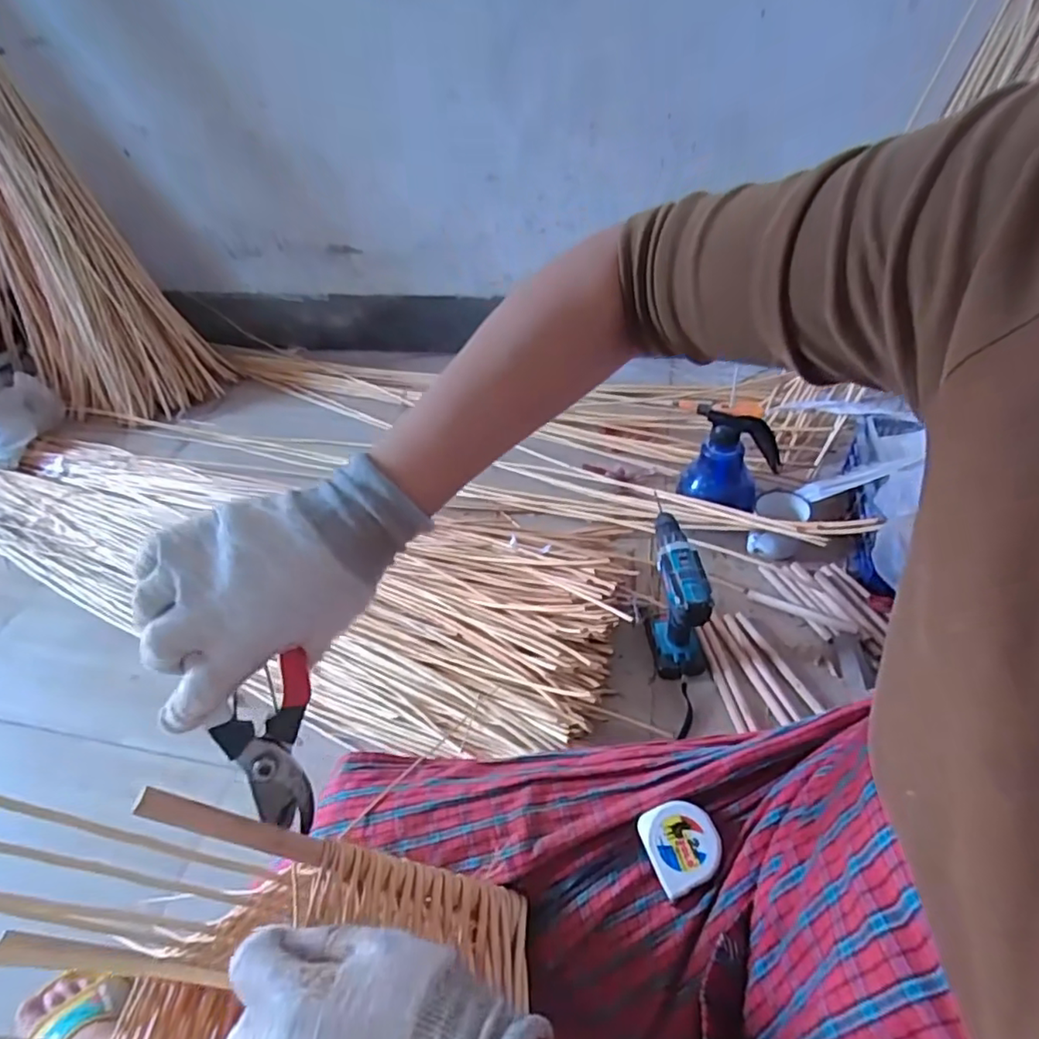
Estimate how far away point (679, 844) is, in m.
0.407
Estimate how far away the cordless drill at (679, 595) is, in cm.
90.6
